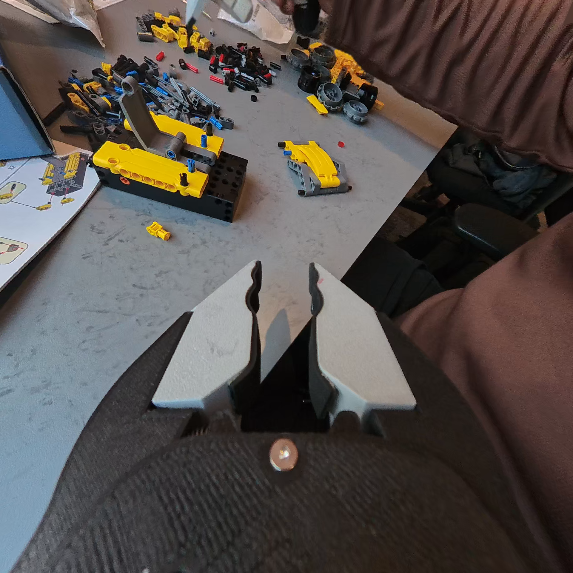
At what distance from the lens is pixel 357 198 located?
27.6cm

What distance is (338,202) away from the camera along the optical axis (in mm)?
264

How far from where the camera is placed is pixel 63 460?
12.0 centimetres

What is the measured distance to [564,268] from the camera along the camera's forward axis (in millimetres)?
174

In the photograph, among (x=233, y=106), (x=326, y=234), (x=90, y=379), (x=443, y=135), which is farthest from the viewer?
(x=443, y=135)

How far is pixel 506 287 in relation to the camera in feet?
0.650

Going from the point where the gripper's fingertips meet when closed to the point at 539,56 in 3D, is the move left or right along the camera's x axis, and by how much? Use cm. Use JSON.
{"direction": "right", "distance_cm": 27.8}

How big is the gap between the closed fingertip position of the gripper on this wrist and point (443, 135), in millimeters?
455

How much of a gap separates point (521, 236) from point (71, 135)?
1.721ft

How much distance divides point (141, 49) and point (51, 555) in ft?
1.420

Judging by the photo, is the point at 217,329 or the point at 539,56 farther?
the point at 539,56

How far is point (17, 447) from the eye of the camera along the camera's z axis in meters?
0.117

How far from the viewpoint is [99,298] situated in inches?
6.17

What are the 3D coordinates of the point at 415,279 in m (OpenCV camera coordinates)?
(0.196, -0.010, 0.364)

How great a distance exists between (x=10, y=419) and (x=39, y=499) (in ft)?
0.135

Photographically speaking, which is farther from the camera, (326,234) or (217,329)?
(326,234)

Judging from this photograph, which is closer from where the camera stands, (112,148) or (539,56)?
(112,148)

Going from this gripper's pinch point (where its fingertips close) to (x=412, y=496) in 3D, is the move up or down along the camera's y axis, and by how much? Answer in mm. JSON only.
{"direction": "down", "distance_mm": 54}

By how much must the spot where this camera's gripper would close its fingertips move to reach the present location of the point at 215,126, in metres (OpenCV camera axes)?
(-0.078, -0.160, 0.111)

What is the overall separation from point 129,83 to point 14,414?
198 mm

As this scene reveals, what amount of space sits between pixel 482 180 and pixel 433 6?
0.801 meters

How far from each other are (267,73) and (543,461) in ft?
1.561

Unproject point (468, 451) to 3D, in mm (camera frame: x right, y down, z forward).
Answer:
(41, 37, 54)

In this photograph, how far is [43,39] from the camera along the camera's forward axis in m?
0.249

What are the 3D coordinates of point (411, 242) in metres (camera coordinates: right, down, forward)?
(0.424, -0.150, 0.812)

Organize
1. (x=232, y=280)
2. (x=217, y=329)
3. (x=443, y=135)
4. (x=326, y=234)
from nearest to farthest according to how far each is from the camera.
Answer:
(x=217, y=329) → (x=232, y=280) → (x=326, y=234) → (x=443, y=135)

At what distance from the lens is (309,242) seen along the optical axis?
0.746 ft
